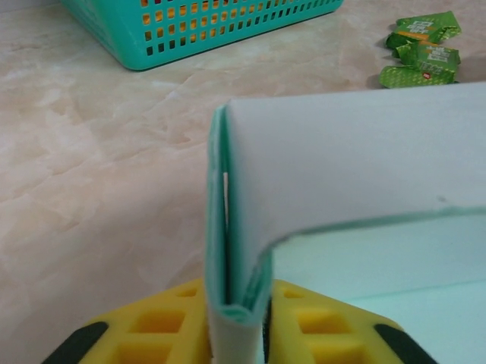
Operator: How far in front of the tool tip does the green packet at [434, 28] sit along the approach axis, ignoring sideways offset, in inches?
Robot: 10.3in
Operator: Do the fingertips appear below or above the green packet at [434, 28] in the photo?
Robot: Below
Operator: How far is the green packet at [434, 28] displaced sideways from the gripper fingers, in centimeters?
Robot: Right by 19.1cm
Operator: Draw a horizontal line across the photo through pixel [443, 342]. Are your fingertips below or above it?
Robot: Above
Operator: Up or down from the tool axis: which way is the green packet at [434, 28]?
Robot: Up
